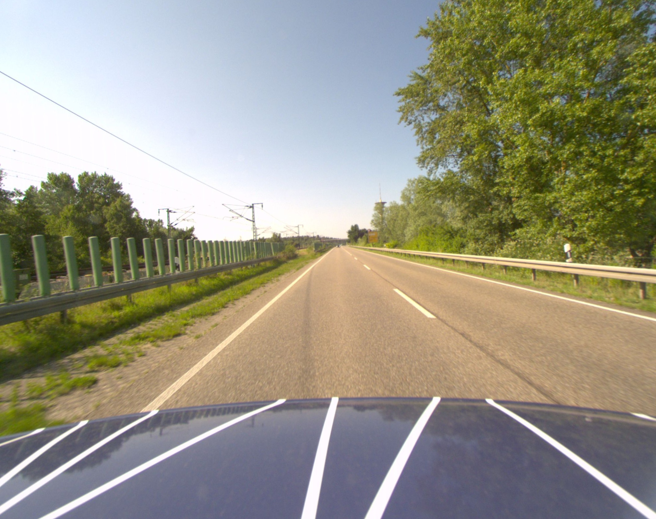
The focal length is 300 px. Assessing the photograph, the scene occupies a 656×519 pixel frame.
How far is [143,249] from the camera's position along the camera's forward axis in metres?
9.39

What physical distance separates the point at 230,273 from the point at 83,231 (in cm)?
5676

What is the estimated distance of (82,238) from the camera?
159 feet

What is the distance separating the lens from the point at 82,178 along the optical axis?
7087cm

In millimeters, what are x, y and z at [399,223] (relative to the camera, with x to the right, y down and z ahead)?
(12209, -6174, 50142)

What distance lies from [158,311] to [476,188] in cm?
2291

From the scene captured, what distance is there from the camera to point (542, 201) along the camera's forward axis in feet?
56.7

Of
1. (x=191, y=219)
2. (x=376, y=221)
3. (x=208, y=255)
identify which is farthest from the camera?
(x=376, y=221)

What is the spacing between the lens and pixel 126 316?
7742 millimetres

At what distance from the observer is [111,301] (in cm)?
743

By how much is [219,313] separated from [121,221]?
77.5 metres

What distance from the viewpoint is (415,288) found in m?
11.0

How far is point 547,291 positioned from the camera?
957cm

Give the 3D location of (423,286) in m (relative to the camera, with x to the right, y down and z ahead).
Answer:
(3.59, 1.01, 11.14)

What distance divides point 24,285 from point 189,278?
670 centimetres

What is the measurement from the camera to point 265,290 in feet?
38.7

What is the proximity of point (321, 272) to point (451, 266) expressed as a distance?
911 cm

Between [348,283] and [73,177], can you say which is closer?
[348,283]

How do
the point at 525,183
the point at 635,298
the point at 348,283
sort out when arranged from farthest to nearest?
the point at 525,183, the point at 348,283, the point at 635,298

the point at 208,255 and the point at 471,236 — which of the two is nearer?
the point at 208,255

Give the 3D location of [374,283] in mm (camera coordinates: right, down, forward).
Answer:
(1961, 993, 12491)

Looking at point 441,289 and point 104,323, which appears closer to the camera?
point 104,323

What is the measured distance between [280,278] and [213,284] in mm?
3368
